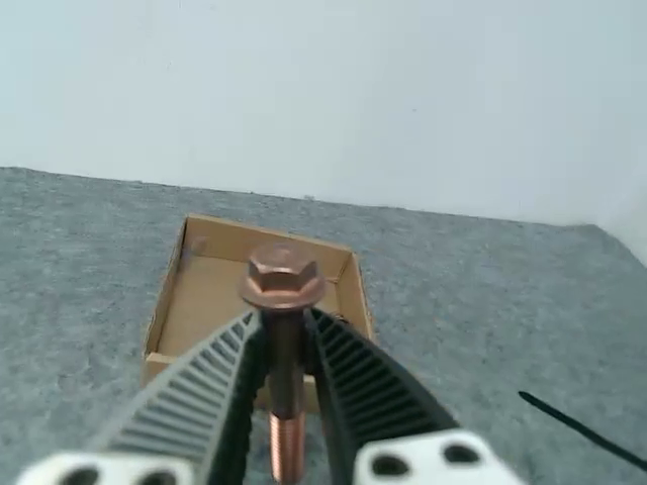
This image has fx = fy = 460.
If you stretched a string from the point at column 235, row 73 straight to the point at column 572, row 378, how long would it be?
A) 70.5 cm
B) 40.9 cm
B
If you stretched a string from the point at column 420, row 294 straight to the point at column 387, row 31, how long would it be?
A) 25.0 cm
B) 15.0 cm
A
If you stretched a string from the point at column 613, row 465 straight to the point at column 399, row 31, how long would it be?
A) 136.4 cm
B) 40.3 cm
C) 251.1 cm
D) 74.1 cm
B
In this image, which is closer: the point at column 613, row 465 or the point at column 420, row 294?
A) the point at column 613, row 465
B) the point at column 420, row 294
A
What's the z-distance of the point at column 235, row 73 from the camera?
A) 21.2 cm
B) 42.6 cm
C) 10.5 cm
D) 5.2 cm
B
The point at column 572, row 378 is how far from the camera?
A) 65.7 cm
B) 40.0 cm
B
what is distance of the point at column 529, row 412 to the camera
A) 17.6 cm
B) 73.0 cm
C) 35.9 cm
C
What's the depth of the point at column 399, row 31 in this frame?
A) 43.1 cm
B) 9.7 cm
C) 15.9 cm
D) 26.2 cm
A
